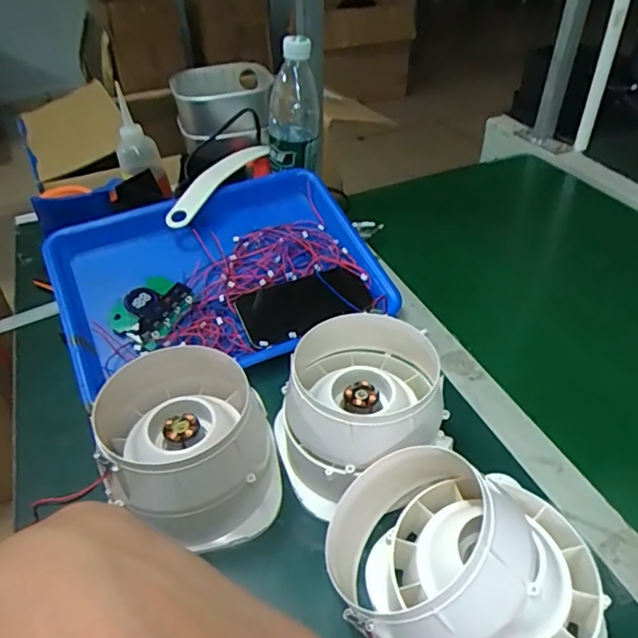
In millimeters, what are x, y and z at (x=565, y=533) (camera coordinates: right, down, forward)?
(167, 145, 364)

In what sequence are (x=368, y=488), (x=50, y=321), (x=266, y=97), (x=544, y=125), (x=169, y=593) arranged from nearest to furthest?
(x=169, y=593)
(x=368, y=488)
(x=50, y=321)
(x=266, y=97)
(x=544, y=125)

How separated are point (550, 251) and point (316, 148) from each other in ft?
1.842

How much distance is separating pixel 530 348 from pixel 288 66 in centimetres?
75.3

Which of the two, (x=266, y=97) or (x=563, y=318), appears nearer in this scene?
(x=266, y=97)

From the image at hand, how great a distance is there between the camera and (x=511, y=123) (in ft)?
3.333

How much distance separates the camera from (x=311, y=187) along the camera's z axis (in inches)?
26.83

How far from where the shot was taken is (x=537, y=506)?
374 mm

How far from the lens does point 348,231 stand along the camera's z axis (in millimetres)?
655

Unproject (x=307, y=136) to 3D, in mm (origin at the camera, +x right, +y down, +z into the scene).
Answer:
(-15, -236, 695)

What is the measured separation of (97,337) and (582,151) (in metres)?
0.814

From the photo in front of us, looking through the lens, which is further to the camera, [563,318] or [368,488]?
[563,318]

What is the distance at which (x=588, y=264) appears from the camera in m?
0.999

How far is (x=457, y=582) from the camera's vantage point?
28.7 centimetres

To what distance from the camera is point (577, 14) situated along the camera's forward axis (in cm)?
80.3

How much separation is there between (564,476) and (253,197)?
1.515 feet

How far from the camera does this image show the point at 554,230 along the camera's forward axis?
102.1 centimetres

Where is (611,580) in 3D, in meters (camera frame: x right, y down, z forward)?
(0.204, 0.183, 0.377)

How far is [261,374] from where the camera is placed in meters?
0.519

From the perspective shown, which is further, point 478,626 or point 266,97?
point 266,97

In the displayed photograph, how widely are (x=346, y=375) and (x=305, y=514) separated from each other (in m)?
0.114

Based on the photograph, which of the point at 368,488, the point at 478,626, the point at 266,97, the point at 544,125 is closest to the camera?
the point at 478,626

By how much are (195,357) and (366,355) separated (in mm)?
150
